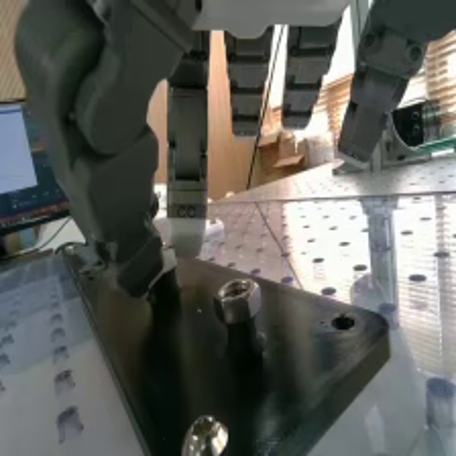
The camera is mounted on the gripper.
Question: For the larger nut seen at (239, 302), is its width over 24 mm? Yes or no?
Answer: no

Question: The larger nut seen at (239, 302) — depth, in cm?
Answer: 7.7 cm

